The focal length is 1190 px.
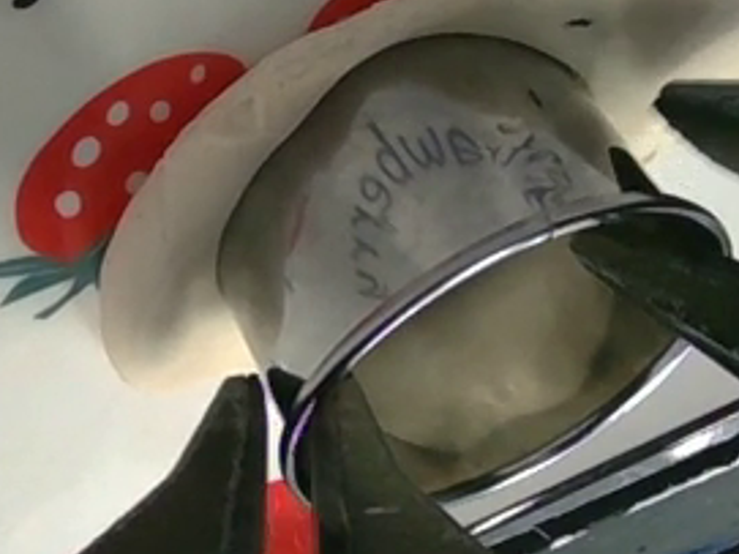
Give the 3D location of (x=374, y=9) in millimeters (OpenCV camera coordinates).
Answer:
(0, -30, 133)

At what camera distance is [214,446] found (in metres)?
0.118

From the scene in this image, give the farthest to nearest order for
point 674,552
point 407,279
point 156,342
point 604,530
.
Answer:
point 674,552, point 604,530, point 156,342, point 407,279

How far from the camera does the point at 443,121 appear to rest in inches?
5.25

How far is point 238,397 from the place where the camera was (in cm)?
13.6

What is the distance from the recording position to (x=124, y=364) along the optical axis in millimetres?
152

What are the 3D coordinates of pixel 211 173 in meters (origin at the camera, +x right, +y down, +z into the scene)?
(-0.019, -0.012, 0.137)

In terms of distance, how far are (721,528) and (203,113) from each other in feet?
0.936

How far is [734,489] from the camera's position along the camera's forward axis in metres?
0.350

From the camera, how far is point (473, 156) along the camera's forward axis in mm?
130

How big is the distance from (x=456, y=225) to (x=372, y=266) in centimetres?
1.0

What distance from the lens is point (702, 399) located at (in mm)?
287

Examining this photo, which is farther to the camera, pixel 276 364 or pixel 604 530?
pixel 604 530

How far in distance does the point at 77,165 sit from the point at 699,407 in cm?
19.8

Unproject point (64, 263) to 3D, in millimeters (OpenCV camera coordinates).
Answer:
(-39, -2, 147)

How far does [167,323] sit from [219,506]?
5.3cm

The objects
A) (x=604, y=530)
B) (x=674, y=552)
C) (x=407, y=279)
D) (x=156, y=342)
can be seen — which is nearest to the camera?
(x=407, y=279)

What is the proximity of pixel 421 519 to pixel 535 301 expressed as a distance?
6.9 cm

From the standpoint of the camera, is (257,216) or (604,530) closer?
(257,216)

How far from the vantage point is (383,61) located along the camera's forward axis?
0.138m

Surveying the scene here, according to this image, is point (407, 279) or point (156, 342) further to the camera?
point (156, 342)

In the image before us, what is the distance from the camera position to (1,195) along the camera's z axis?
133 mm

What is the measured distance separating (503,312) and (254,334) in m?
0.036
